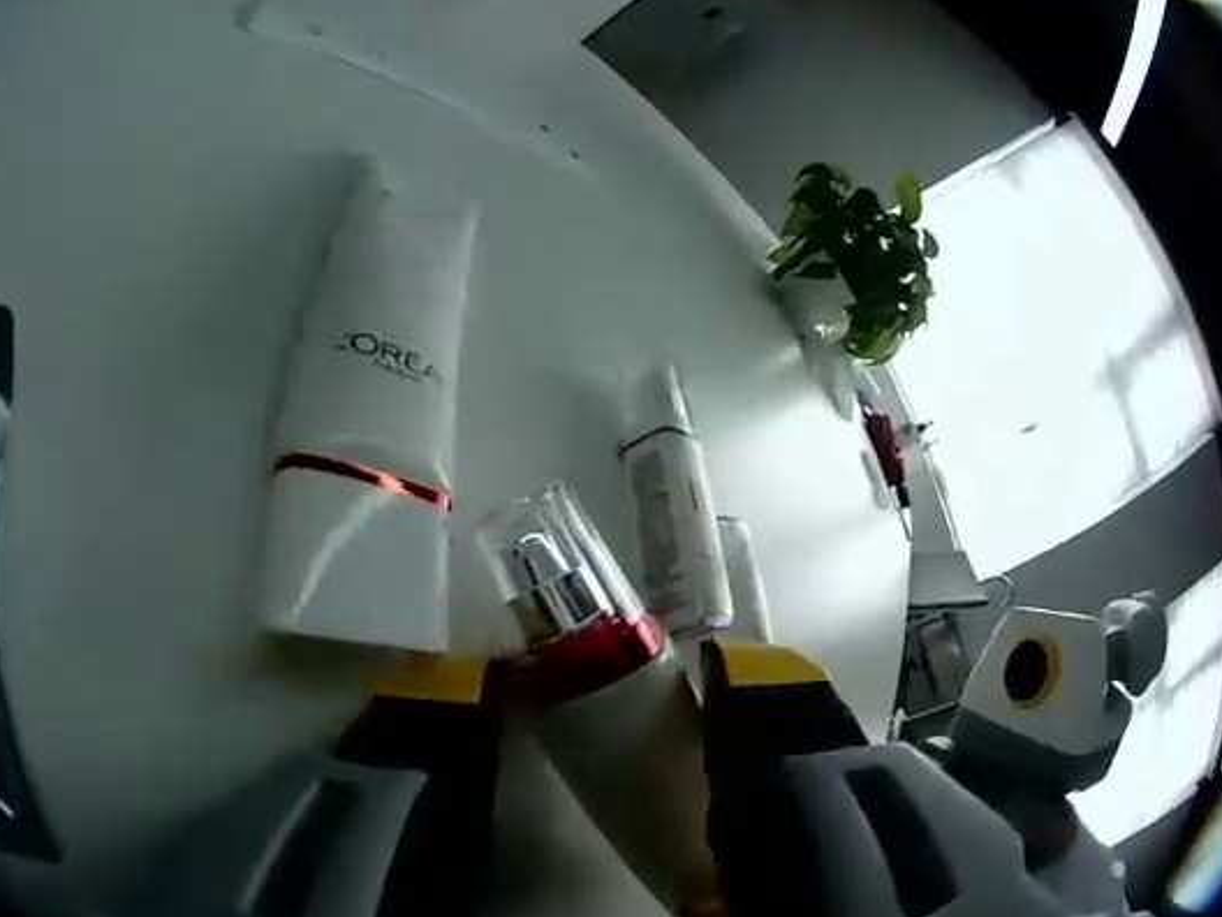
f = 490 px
The white bottle at (686, 589) is approximately 32 mm in width.
From the lens, the green plant at (841, 235) is about 719 mm away.
